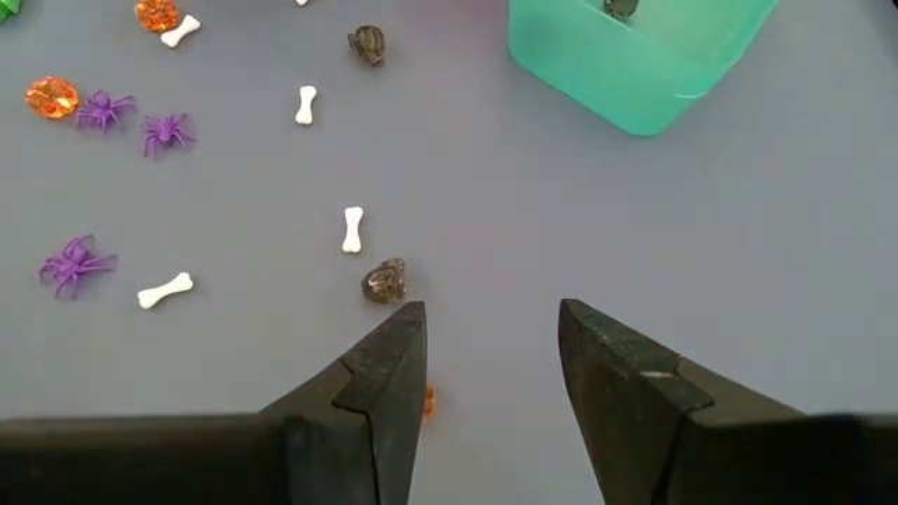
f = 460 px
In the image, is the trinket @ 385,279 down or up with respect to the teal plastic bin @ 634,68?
down
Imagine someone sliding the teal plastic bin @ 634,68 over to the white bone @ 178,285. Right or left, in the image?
left
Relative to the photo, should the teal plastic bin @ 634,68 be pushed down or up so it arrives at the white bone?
down
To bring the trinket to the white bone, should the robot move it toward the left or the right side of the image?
left
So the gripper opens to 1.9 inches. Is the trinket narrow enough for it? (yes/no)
yes
